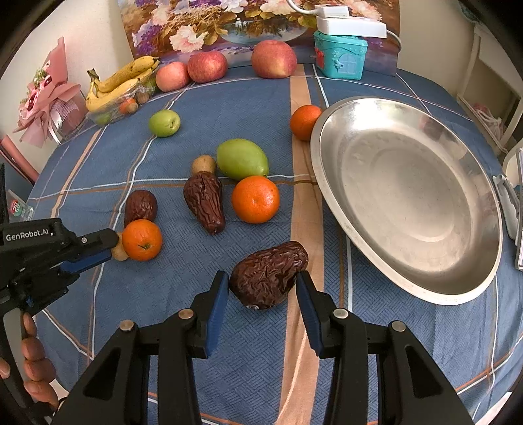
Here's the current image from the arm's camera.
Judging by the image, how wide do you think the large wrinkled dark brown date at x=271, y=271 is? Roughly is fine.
3 centimetres.
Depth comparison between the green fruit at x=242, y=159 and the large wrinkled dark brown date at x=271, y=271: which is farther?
The green fruit.
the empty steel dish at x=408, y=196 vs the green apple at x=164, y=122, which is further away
The green apple.
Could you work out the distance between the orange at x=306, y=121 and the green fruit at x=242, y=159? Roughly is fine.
7 centimetres.
